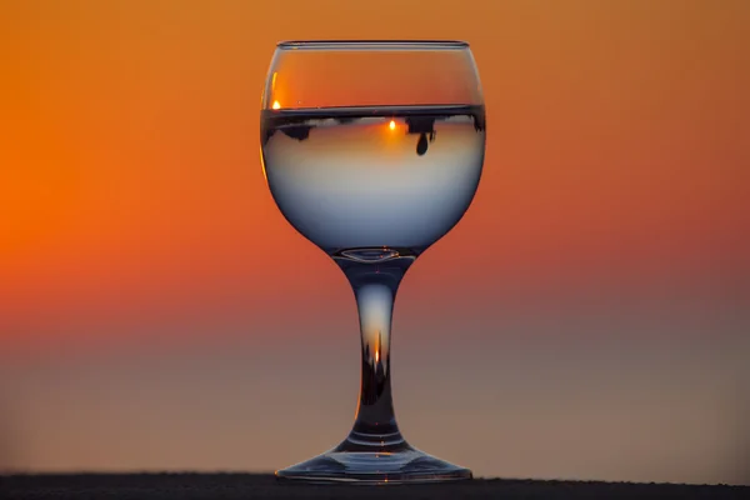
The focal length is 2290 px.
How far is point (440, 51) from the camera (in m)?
0.835
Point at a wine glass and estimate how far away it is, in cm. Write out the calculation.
Pixel: (373, 201)
Opposite edges: (369, 40), (376, 483)
Span in the image = sqrt((376 - 369)^2 + (483 - 40)^2) = 443 px
True span: about 15.8 cm
Depth = focal length * true span / span in the image = 2290 * 15.8 / 443 = 81.7 cm
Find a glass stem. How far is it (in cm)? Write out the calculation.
Pixel: (374, 355)
Opposite edges: (374, 450), (379, 263)
Span in the image = sqrt((379 - 374)^2 + (450 - 263)^2) = 187 px
True span: about 6.8 cm
Depth = focal length * true span / span in the image = 2290 * 6.8 / 187 = 83.3 cm
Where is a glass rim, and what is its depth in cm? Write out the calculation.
Pixel: (371, 45)
Opposite edges: (276, 45), (466, 45)
Span in the image = 466 - 276 = 190 px
True span: about 6.8 cm
Depth = focal length * true span / span in the image = 2290 * 6.8 / 190 = 82.0 cm
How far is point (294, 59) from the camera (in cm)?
82.9
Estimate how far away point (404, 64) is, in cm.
82.4
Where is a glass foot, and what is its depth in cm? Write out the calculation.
Pixel: (374, 469)
Opposite edges: (276, 471), (466, 469)
Span in the image = sqrt((466 - 276)^2 + (471 - 469)^2) = 190 px
True span: about 6.8 cm
Depth = focal length * true span / span in the image = 2290 * 6.8 / 190 = 82.0 cm
